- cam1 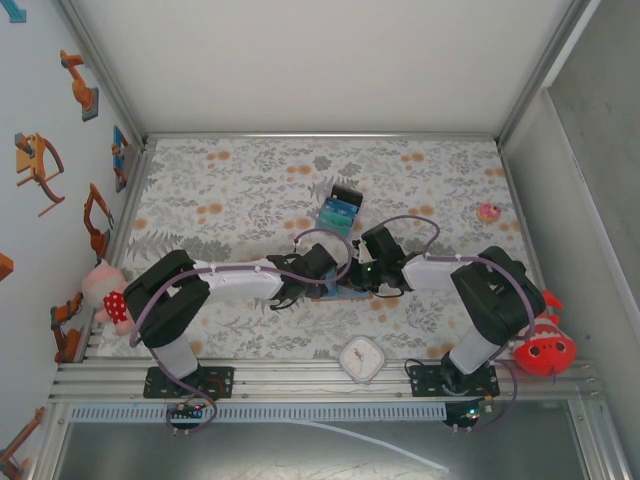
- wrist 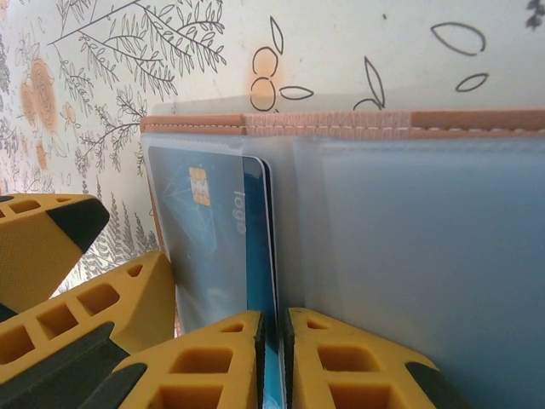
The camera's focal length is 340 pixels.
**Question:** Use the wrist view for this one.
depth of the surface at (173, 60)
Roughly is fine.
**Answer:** 5 inches.

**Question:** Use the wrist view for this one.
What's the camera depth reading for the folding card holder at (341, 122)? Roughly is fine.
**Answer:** 3 inches.

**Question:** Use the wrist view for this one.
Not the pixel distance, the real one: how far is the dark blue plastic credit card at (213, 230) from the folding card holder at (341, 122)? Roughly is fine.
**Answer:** 2 inches.

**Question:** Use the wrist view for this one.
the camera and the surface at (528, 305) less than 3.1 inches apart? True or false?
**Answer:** True.

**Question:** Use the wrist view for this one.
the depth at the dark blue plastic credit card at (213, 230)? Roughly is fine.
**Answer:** 4 inches.

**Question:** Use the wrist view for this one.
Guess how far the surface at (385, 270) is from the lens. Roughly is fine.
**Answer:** 3 inches.

